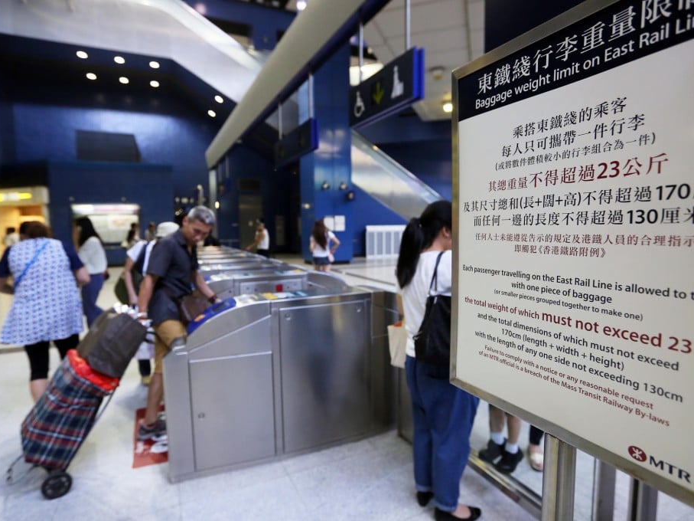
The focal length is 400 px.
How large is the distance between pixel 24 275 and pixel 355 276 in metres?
5.58

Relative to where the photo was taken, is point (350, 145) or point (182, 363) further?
point (350, 145)

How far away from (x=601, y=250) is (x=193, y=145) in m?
17.4

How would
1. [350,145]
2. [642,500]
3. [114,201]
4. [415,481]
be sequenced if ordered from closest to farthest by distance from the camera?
[642,500] → [415,481] → [350,145] → [114,201]

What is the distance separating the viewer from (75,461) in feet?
7.91

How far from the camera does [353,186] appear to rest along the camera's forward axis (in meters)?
11.5

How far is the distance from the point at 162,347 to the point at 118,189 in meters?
13.5

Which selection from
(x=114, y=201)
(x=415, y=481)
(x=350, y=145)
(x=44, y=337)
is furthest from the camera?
(x=114, y=201)

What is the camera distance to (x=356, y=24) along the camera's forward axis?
3.61 m

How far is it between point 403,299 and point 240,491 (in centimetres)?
135

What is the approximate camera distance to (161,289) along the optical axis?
268 centimetres

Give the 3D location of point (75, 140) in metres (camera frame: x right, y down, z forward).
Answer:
(-9.81, -4.33, 14.58)

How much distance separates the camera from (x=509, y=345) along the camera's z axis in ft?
2.99

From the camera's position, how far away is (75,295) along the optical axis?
2728mm

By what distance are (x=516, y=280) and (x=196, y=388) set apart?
1936mm

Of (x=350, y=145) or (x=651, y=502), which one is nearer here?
(x=651, y=502)

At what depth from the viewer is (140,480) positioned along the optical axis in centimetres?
223

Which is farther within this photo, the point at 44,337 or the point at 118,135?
the point at 118,135

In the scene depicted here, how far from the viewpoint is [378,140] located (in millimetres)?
15491

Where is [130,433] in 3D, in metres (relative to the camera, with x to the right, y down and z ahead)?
(-1.48, 1.18, 2.76)

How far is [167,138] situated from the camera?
15.8 metres

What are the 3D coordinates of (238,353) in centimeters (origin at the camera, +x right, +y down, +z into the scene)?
(-63, 54, 233)

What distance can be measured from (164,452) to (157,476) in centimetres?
26
